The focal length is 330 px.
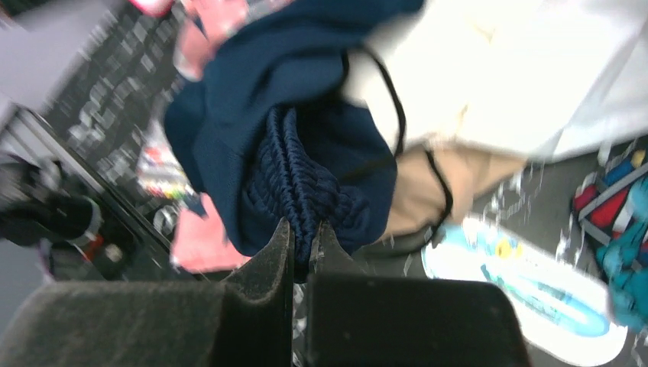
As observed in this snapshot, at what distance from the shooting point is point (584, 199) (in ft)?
0.933

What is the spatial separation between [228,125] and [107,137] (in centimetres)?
42.4

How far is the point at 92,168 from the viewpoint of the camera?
503mm

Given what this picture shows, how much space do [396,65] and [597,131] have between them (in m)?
0.186

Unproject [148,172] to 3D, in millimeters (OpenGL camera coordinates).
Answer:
(-239, 20, -447)

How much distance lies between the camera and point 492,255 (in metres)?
0.304

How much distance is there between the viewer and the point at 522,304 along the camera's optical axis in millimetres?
286

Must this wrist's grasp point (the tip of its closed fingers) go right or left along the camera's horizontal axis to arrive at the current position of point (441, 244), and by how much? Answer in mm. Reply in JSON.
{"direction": "right", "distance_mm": 121}

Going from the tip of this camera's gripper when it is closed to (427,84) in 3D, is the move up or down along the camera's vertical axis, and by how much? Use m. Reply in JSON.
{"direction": "up", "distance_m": 0.111}

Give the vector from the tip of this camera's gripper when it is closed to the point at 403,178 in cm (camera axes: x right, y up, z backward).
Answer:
(7.9, 2.5, -15.1)

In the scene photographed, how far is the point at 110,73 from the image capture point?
548mm

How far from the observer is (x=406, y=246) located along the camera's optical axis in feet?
1.088

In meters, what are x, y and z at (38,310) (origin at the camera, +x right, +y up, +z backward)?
(-0.028, -0.012, -0.032)

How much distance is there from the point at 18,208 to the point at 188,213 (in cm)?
17.0

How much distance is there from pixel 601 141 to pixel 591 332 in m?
0.162

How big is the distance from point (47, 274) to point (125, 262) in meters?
0.144

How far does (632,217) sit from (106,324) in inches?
13.74

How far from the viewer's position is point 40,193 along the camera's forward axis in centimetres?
37.5

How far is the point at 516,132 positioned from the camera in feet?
0.940

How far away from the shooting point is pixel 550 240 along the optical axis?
295mm

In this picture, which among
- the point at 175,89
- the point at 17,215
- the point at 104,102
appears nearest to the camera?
the point at 17,215

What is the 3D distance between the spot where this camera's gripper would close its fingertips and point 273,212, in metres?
0.019

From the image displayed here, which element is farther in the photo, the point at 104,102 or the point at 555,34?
the point at 104,102

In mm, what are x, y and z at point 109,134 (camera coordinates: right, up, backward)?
(-334, 82, -510)

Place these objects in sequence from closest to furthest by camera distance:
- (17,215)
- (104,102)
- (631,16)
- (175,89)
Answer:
(631,16) → (17,215) → (175,89) → (104,102)

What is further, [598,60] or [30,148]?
[30,148]
